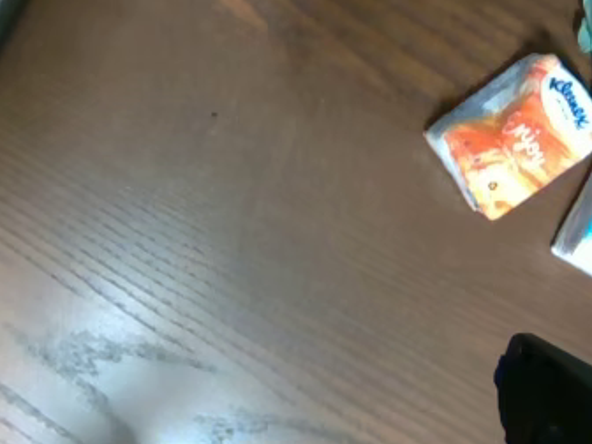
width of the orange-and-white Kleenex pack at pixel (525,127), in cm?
7.5 cm
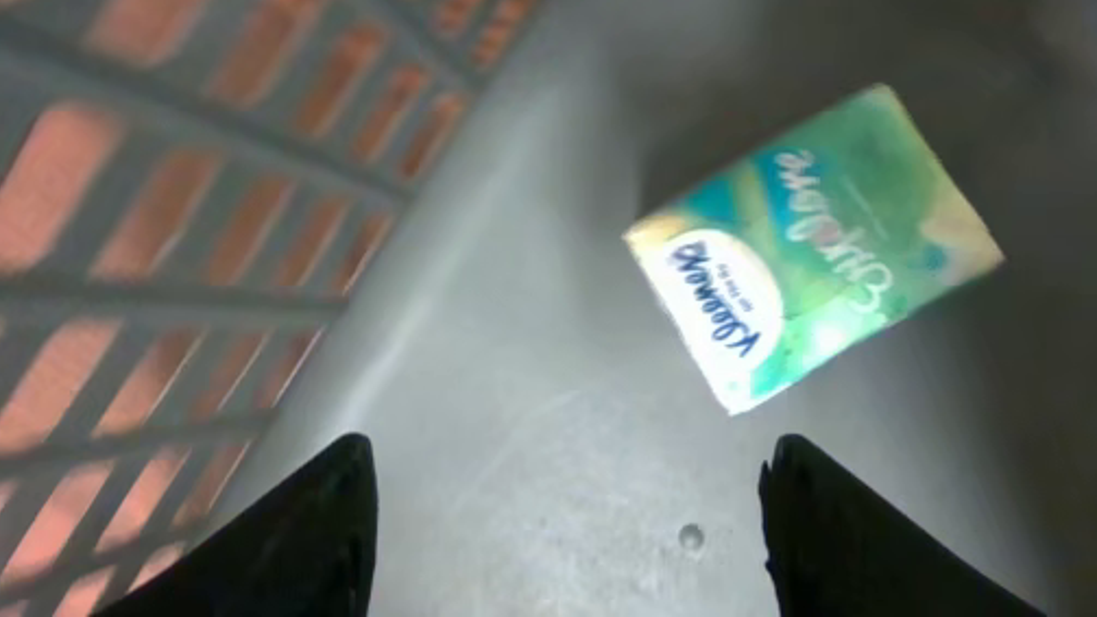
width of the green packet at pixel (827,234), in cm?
4.9 cm
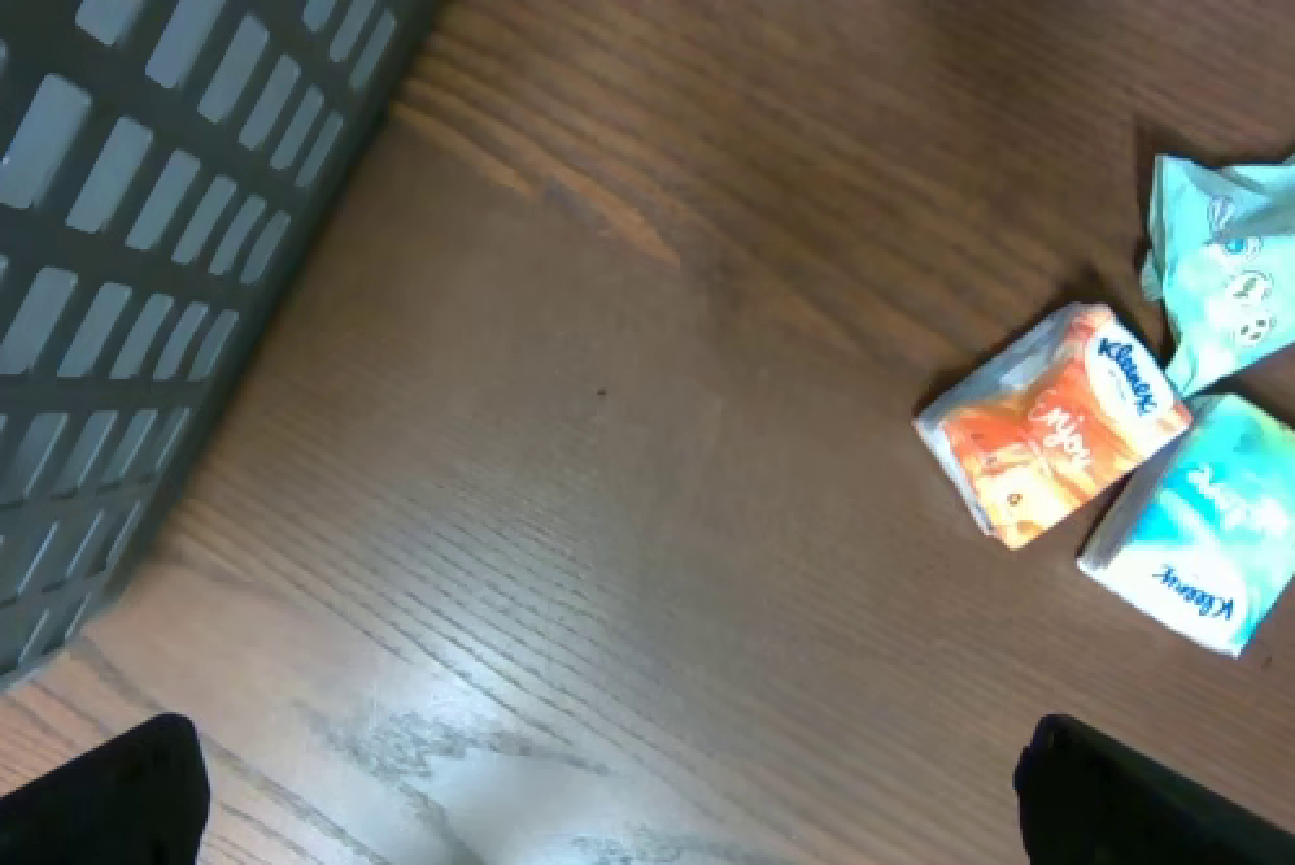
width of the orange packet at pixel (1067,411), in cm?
7.5 cm
